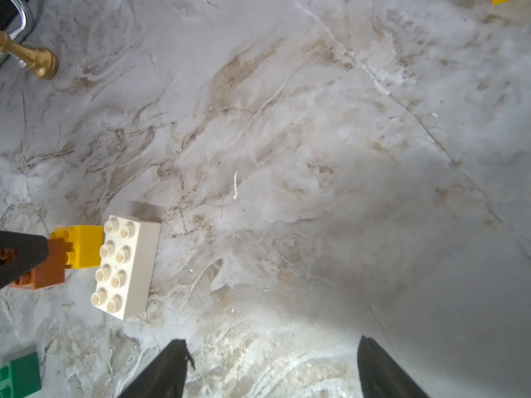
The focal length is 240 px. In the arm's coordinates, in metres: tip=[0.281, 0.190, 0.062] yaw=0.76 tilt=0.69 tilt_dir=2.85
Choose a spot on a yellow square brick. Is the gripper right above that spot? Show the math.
Yellow square brick: pixel (83, 239)
Spot straight below the gripper: (306, 318)
Offset right in the image: about -0.172 m
Offset up in the image: about 0.042 m
Image right, in the arm's axes = (cos(yaw), sin(yaw)) = (cos(0.76), sin(0.76)) = (0.725, 0.689)
Image up, in the arm's axes = (-sin(yaw), cos(yaw)) = (-0.689, 0.725)
Move = offset right * image right + offset up * image up = -0.172 * (0.725, 0.689) + 0.042 * (-0.689, 0.725) = (-0.154, -0.088) m
Target = tip + move = (0.281, 0.190) + (-0.154, -0.088) = (0.127, 0.102) m
Distance to move = sqrt((-0.154)^2 + (-0.088)^2) = 0.177 m
Lined up (within 0.02 m)? 0.177 >= 0.02, so no
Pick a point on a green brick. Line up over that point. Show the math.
Green brick: pixel (9, 382)
Spot straight below the gripper: (306, 318)
Offset right in the image: about -0.254 m
Offset up in the image: about -0.071 m
Image right, in the arm's axes = (cos(yaw), sin(yaw)) = (cos(0.76), sin(0.76)) = (0.725, 0.689)
Image up, in the arm's axes = (-sin(yaw), cos(yaw)) = (-0.689, 0.725)
Move = offset right * image right + offset up * image up = -0.254 * (0.725, 0.689) + (-0.071) * (-0.689, 0.725) = (-0.135, -0.226) m
Target = tip + move = (0.281, 0.190) + (-0.135, -0.226) = (0.146, -0.036) m
Distance to move = sqrt((-0.135)^2 + (-0.226)^2) = 0.263 m
Lined up to begin with (within 0.02 m)? 0.263 >= 0.02, so no
